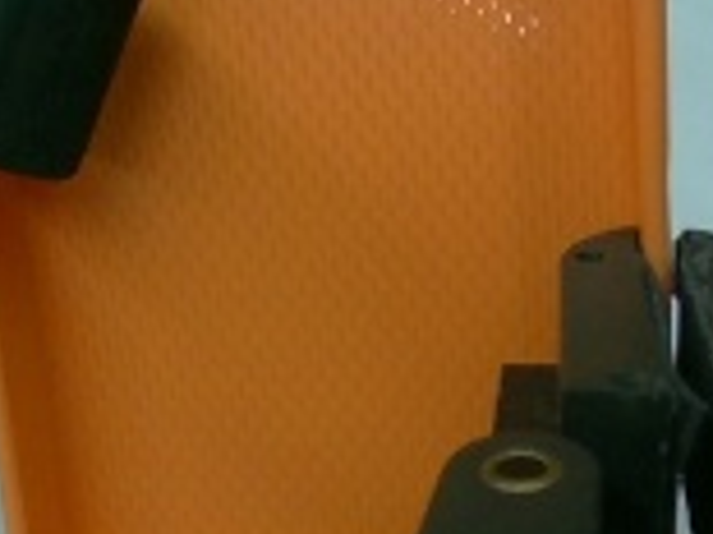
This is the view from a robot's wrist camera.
<question>Depth estimate for the spot at [425, 324], please.</question>
<answer>12.3 centimeters</answer>
<question>camera to the spot at [411, 319] distance pls</question>
<answer>12.3 centimeters</answer>
<question>How far away from the viewer does the spot at [209, 467] sit?</question>
<answer>13.8 centimeters</answer>
<question>How much farther into the scene does the spot at [57, 522] lie than the spot at [6, 62]?</question>
<answer>4.4 centimeters</answer>
<question>distance camera the spot at [476, 39]</question>
<answer>10.9 centimeters</answer>
<question>the depth at the spot at [591, 2]?</question>
<answer>10.4 centimeters</answer>
<question>Give the 3D distance separating the spot at [57, 522] and the spot at [476, 39].</question>
<answer>8.4 centimeters</answer>
